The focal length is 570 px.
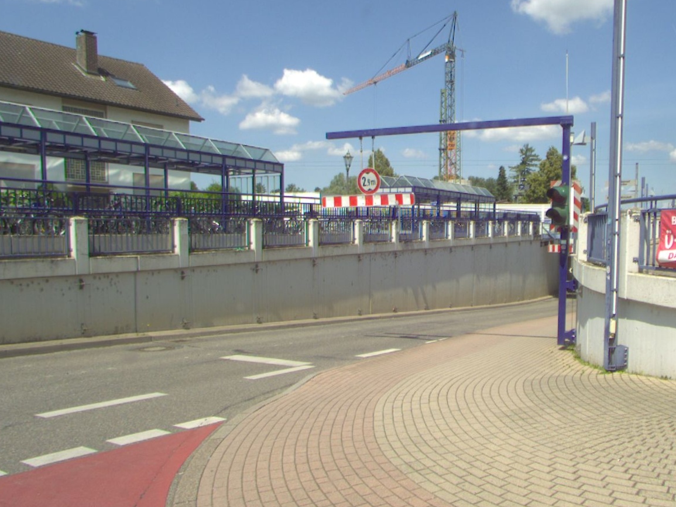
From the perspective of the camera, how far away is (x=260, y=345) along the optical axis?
1329 cm

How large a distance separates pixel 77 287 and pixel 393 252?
12.7 m

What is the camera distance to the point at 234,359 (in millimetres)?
11106

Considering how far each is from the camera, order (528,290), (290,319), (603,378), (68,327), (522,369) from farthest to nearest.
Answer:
(528,290) > (290,319) > (68,327) > (522,369) > (603,378)

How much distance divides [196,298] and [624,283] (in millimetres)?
11115

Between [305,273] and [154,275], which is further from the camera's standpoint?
[305,273]

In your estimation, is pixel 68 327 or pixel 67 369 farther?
pixel 68 327

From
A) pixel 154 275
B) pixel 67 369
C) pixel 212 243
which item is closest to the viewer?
pixel 67 369

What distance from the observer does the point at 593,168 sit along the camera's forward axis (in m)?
16.6

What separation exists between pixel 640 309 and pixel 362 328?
37.5 feet

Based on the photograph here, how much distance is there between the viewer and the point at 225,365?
10.3 meters

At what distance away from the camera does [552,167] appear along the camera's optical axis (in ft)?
213

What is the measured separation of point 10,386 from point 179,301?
6707mm

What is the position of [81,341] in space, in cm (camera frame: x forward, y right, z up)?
(1262, -519, -174)

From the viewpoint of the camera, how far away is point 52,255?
12.9m

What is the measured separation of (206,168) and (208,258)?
237 inches

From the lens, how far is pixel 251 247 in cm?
1706

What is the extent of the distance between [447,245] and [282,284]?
439 inches

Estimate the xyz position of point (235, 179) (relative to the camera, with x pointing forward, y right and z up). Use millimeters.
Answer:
(23016, -3847, 2719)

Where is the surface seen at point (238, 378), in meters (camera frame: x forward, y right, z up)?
(9.10, -1.50, -1.85)

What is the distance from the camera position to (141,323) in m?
14.2

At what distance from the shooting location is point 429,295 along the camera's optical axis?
84.3 ft

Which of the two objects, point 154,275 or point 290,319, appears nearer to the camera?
point 154,275
